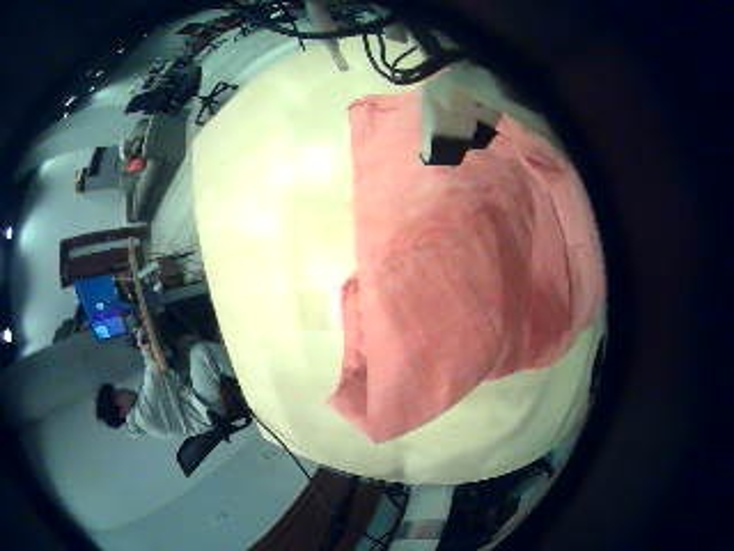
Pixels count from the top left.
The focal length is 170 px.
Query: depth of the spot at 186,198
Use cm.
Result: Around 171.0 centimetres
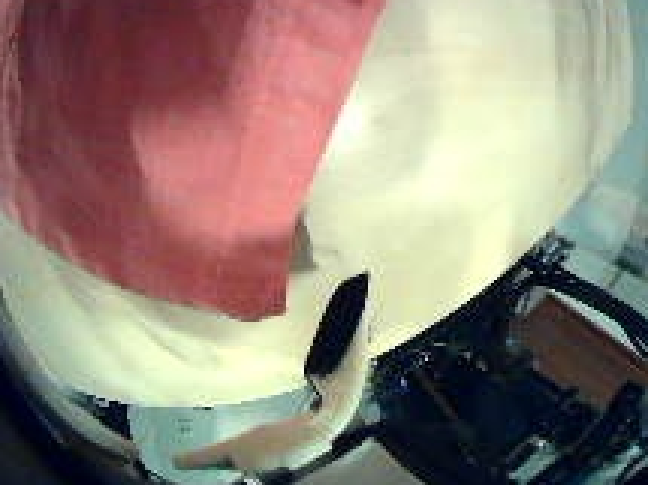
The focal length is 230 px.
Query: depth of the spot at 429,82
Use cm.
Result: Around 6.3 centimetres
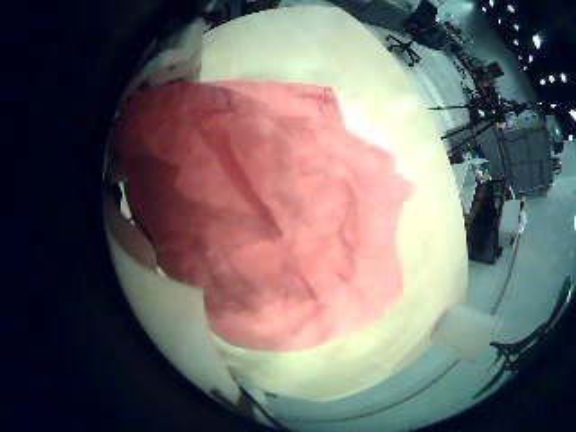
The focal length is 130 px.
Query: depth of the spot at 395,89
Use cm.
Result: Around 21.1 centimetres
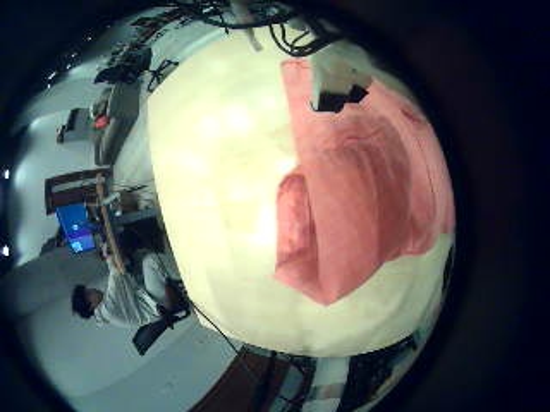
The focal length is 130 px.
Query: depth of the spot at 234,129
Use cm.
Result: Around 15.7 centimetres
